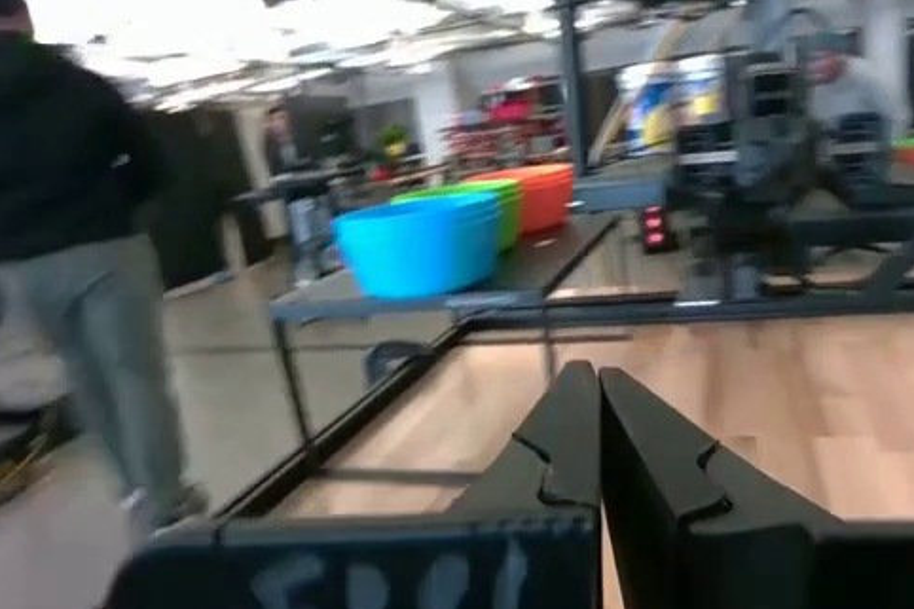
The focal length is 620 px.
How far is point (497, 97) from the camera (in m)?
4.435
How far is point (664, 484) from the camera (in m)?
0.067
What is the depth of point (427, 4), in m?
4.328
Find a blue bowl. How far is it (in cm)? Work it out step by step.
Position in the image: (418, 243)
Edges: (345, 259), (498, 237)
Apparent size = √((498 - 345)² + (259 - 237)²) = 155 px
Real size ≈ 11.2 cm
Distance = focal length × real size / apparent size = 620 × 11.2 / 155 = 44.8 cm
